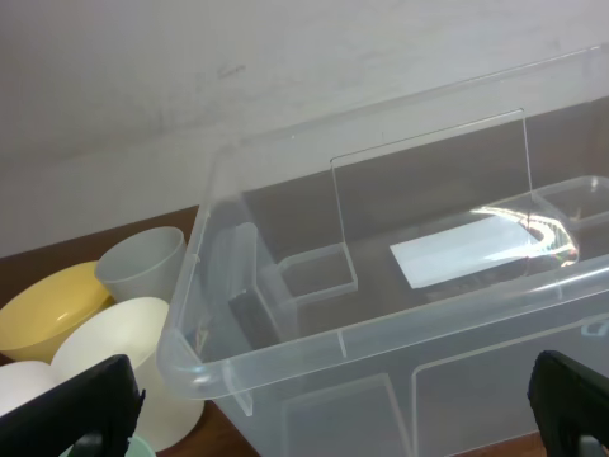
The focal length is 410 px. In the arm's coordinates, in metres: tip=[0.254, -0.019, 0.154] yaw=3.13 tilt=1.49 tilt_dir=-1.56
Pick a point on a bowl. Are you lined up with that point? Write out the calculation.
Bowl: at (31, 325)
Spot straight below the gripper: below the image
Gap right in the image ≈ -0.338 m
Gap up in the image ≈ 0.226 m
Image right, in the arm's axes = (cos(yaw), sin(yaw)) = (cos(3.13), sin(3.13)) = (-1.000, 0.012)
Image up, in the arm's axes = (-sin(yaw), cos(yaw)) = (-0.012, -1.000)
Move = gap right · image right + gap up · image up = -0.338 · (-1.000, 0.012) + 0.226 · (-0.012, -1.000) = (0.335, -0.230) m
Target = tip + move = (0.254, -0.019) + (0.335, -0.230) = (0.589, -0.249) m
Length of the move = √(0.335² + (-0.230)²) = 0.406 m
Lined up (within 0.02 m)? 0.406 ≥ 0.02, so no
